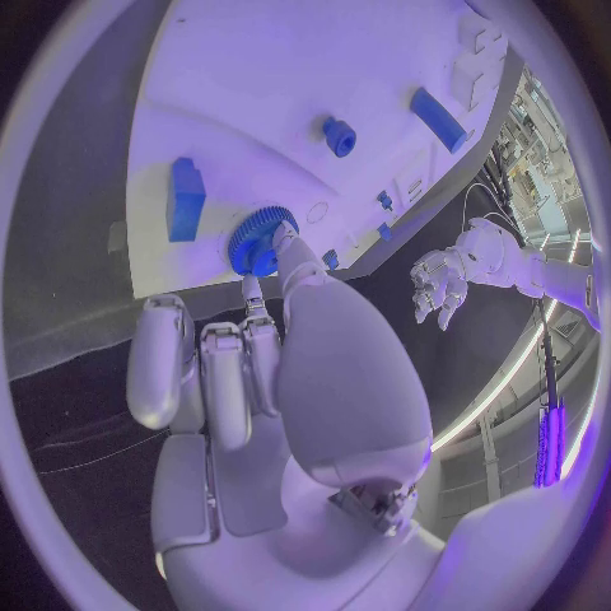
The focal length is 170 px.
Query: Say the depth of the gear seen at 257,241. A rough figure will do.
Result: The camera depth at the gear seen at 257,241 is 12 cm.
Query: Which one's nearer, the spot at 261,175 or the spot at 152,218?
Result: The spot at 261,175 and the spot at 152,218 differ in depth, and the closer of them is the spot at 152,218.
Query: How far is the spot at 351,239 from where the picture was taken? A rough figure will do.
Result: The photo places the spot at 351,239 at a depth of 25 cm.
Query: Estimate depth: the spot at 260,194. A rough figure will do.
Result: The camera depth at the spot at 260,194 is 10 cm.
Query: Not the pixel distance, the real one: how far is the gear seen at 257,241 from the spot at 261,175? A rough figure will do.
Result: Measured point to point, the gear seen at 257,241 and the spot at 261,175 are 4 cm apart.
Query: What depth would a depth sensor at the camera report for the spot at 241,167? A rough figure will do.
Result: The photo places the spot at 241,167 at a depth of 8 cm.
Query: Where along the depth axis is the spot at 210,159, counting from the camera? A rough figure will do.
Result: The camera is separated from the spot at 210,159 by 6 cm.
